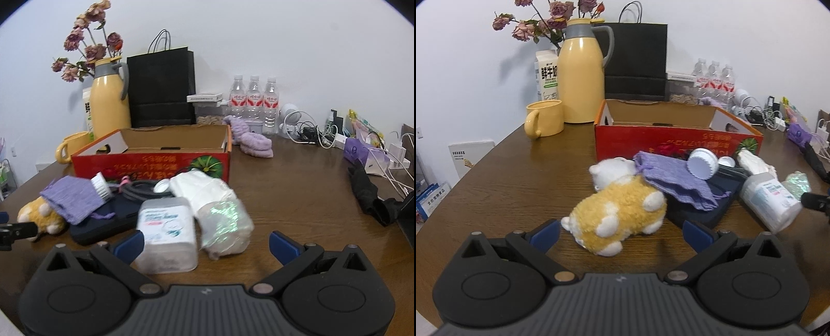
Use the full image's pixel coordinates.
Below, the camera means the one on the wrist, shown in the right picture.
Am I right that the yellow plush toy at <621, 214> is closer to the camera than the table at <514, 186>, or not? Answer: Yes
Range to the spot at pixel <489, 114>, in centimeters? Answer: Somewhere near 77.8 centimeters.
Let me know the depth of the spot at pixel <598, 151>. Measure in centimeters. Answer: Close to 32.2 centimeters.
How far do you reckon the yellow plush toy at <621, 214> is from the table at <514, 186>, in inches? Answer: Roughly 8.0 inches.
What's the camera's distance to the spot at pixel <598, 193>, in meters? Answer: That's 0.187 meters.
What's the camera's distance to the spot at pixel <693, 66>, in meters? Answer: Roughly 0.666 meters from the viewpoint.
